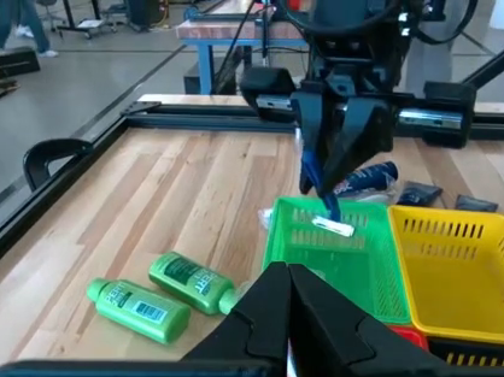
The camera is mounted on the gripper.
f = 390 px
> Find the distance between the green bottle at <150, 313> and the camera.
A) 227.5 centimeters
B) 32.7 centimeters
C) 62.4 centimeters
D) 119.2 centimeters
B)
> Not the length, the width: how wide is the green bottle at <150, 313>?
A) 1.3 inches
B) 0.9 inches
A)
